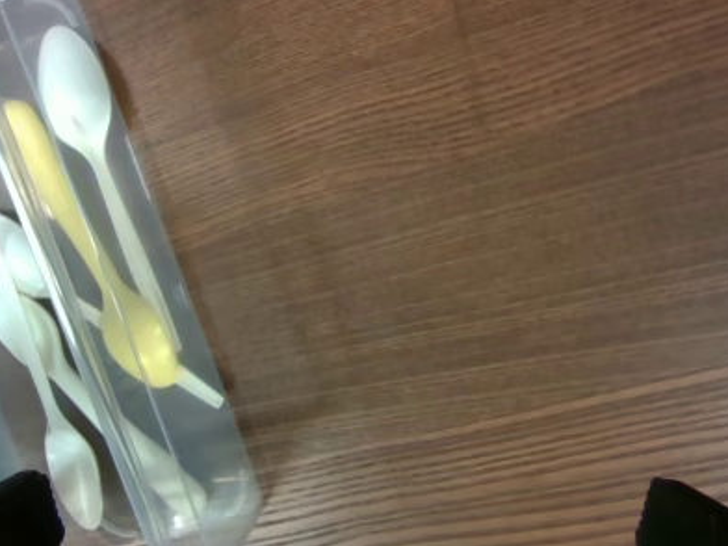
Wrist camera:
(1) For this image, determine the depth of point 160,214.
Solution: Roughly 0.295 meters from the viewpoint.
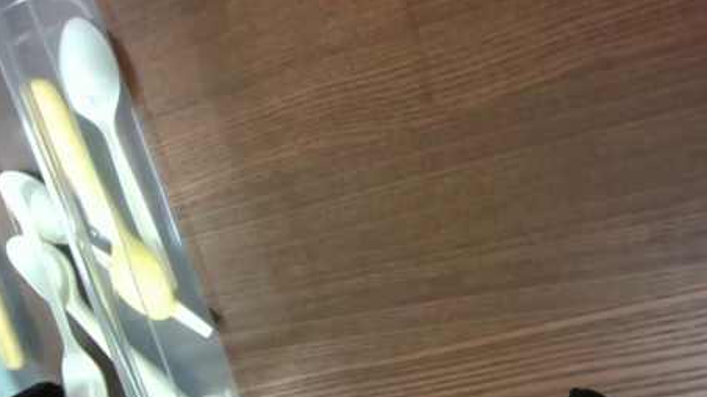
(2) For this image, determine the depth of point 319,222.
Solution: Roughly 0.282 meters from the viewpoint.
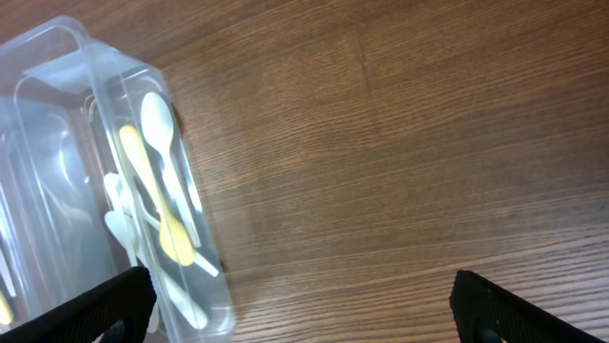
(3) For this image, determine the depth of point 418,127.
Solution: Roughly 0.266 meters from the viewpoint.
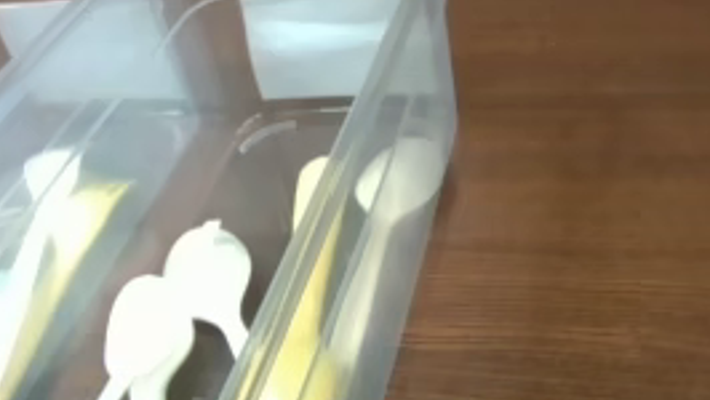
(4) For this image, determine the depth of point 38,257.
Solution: Roughly 0.387 meters from the viewpoint.
